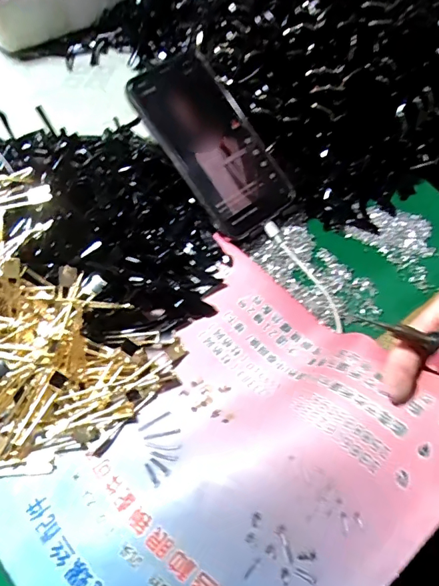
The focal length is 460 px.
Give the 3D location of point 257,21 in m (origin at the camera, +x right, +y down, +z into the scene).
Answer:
(0.032, -0.228, 0.389)

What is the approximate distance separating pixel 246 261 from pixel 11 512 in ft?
0.78

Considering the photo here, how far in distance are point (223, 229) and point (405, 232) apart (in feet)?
0.52

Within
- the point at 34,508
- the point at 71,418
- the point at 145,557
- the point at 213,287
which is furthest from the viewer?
the point at 213,287

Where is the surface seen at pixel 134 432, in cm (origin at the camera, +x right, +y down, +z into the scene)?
(-5.6, 9.2, 30.7)

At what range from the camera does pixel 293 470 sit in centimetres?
25.6

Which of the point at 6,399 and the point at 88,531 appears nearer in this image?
the point at 88,531

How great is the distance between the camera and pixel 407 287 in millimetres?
374

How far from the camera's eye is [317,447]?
0.26m

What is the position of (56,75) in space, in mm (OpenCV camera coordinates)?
(-209, -278, 594)

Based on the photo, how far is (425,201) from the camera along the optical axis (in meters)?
0.43

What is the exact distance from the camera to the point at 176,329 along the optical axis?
1.162 ft

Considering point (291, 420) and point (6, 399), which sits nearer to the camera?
point (291, 420)

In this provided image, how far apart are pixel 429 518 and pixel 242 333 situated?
16.8 cm

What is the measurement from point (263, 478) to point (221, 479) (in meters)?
0.02

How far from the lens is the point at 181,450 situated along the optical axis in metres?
0.29

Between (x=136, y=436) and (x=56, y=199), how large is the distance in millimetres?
191

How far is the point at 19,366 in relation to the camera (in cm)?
31.3

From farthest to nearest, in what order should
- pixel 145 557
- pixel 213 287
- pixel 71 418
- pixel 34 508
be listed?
pixel 213 287
pixel 71 418
pixel 34 508
pixel 145 557

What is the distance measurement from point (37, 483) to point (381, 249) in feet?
1.03

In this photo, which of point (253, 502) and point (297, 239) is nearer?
point (253, 502)

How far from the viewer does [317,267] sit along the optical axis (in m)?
0.39

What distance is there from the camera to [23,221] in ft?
1.14
